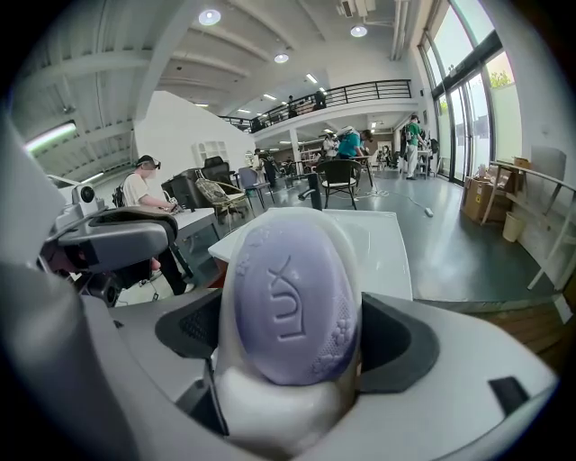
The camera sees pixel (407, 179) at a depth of 278.4cm.
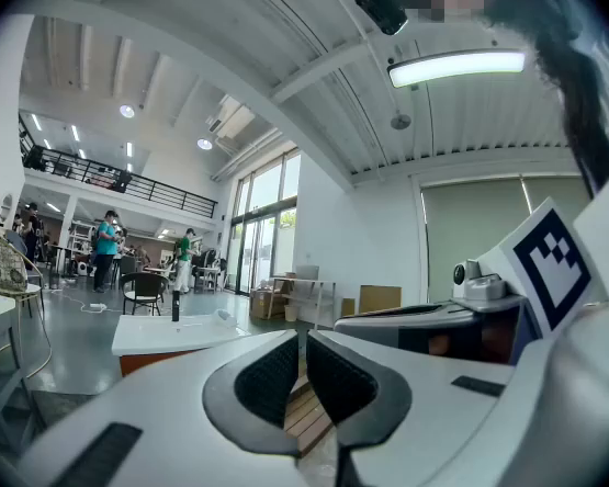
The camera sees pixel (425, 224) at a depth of 209.8cm.
